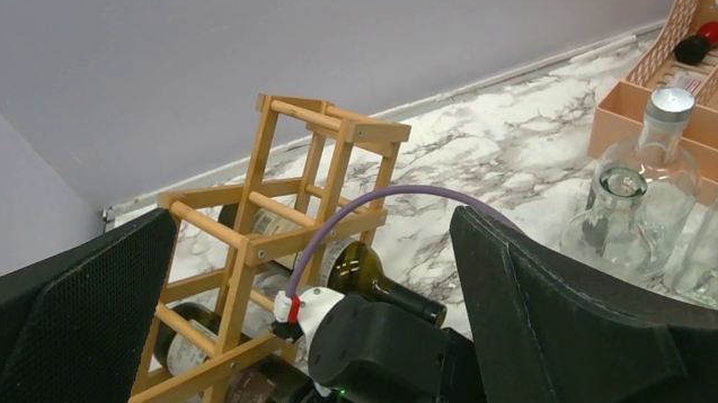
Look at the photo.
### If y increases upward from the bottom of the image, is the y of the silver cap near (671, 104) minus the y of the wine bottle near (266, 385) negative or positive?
positive

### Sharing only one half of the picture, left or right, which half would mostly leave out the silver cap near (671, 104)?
left

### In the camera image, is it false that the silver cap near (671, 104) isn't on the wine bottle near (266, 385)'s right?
yes

